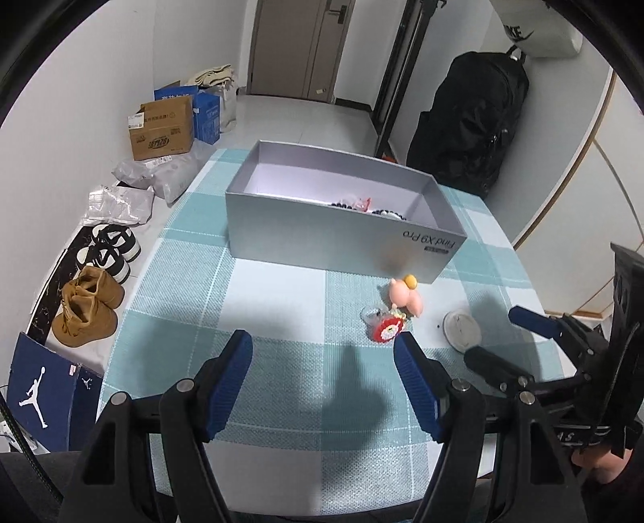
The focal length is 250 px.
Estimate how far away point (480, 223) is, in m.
0.307
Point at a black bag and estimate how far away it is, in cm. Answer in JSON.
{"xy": [461, 140], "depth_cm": 40.4}
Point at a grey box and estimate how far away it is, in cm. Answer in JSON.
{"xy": [282, 218], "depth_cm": 16.0}
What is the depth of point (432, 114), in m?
0.486
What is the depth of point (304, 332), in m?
0.165
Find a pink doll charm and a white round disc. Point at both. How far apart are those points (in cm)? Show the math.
Pink doll charm: at (403, 295), depth ≈ 17.7 cm
White round disc: at (461, 329), depth ≈ 18.6 cm
Gap across the image ≈ 6.8 cm
Depth gap = 18.6 - 17.7 = 0.9 cm
Distance = √(gap across the image² + depth gap²) = √(6.8² + 0.9²) = 6.9 cm
